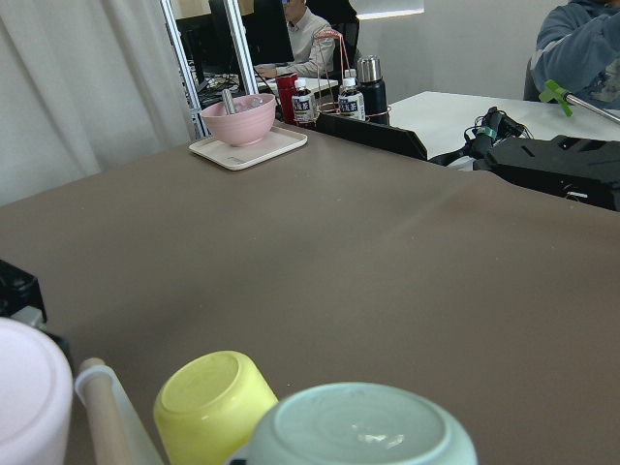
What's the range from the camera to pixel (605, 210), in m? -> 0.592 m
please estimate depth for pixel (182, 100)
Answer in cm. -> 180.1 cm
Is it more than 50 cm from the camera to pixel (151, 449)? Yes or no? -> no
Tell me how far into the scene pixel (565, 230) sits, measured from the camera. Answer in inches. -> 22.6 in
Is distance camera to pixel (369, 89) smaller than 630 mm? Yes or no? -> no
